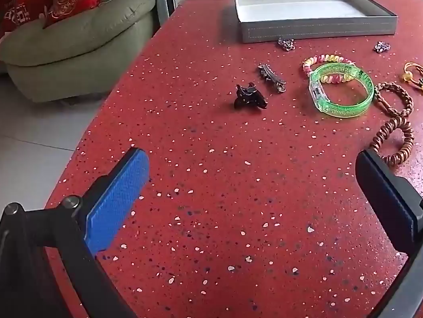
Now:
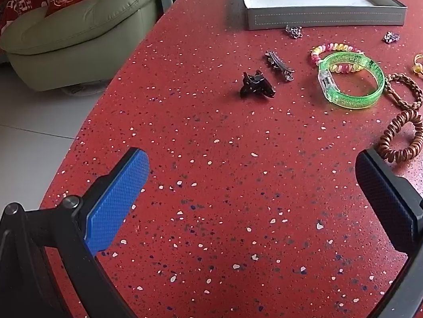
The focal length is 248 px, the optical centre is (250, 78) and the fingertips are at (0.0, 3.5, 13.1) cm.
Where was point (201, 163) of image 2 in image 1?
[197, 171]
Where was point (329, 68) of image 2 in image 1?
[320, 79]
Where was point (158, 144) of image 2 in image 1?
[156, 154]
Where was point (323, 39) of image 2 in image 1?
[315, 50]
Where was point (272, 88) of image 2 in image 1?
[264, 100]
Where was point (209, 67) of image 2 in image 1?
[204, 80]
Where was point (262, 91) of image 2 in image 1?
[255, 103]
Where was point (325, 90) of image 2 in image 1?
[315, 100]
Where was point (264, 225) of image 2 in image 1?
[257, 229]
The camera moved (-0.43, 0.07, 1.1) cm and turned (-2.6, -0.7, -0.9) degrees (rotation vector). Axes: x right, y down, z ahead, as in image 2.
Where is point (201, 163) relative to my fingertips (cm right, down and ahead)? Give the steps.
In image 1: (197, 171)
Lens distortion: small
Without the rotation = (197, 171) rotated by (2.6, 0.7, 0.9) degrees = (200, 157)
Parallax in y = 157 − 163 = -6 px, too small to triangulate
Depth ≈ 19.5 cm
Right of the camera ≈ -4.1 cm
Down from the camera ≈ 7.0 cm
Offset = (right, down, depth) − fingertips = (-4.1, 7.0, 19.5) − (0.0, 3.5, 13.1) = (-4.1, 3.5, 6.4) cm
Would the fingertips close on that exact spot? no
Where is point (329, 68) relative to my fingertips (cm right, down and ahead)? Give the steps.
In image 1: (320, 79)
Lens distortion: small
Without the rotation = (320, 79) rotated by (2.6, 0.7, 0.9) degrees = (323, 69)
Parallax in x = 323 − 329 = -6 px, too small to triangulate
Depth ≈ 28.0 cm
Right of the camera ≈ 9.2 cm
Down from the camera ≈ -1.2 cm
Offset = (right, down, depth) − fingertips = (9.2, -1.2, 28.0) − (0.0, 3.5, 13.1) = (9.2, -4.7, 14.9) cm
Would the fingertips close on that exact spot? no
